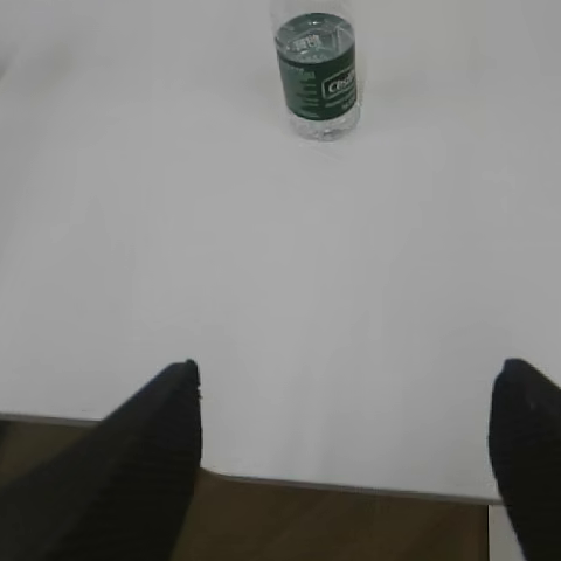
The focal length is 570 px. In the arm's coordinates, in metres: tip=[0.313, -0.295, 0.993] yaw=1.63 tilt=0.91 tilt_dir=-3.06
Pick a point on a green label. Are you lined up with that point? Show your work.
Green label: at (318, 88)
Spot straight below the gripper: (347, 539)
Gap right in the image ≈ -0.017 m
Gap up in the image ≈ 0.294 m
Image right, in the arm's axes = (cos(yaw), sin(yaw)) = (cos(1.63), sin(1.63)) = (-0.059, 0.998)
Image up, in the arm's axes = (-sin(yaw), cos(yaw)) = (-0.998, -0.059)
Move = gap right × image right + gap up × image up = -0.017 × (-0.059, 0.998) + 0.294 × (-0.998, -0.059) = (-0.292, -0.034) m
New position = tip + move = (0.313, -0.295) + (-0.292, -0.034) = (0.021, -0.329) m
Distance to move = √((-0.292)² + (-0.034)²) = 0.294 m
Lined up (within 0.02 m)? 0.294 ≥ 0.02, so no
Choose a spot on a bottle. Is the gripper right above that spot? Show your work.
Bottle: at (313, 29)
Spot straight below the gripper: (347, 539)
Gap right in the image ≈ -0.019 m
Gap up in the image ≈ 0.312 m
Image right, in the arm's axes = (cos(yaw), sin(yaw)) = (cos(1.63), sin(1.63)) = (-0.059, 0.998)
Image up, in the arm's axes = (-sin(yaw), cos(yaw)) = (-0.998, -0.059)
Move = gap right × image right + gap up × image up = -0.019 × (-0.059, 0.998) + 0.312 × (-0.998, -0.059) = (-0.310, -0.037) m
New position = tip + move = (0.313, -0.295) + (-0.310, -0.037) = (0.003, -0.332) m
Distance to move = √((-0.310)² + (-0.037)²) = 0.312 m
Lined up (within 0.02 m)? 0.312 ≥ 0.02, so no
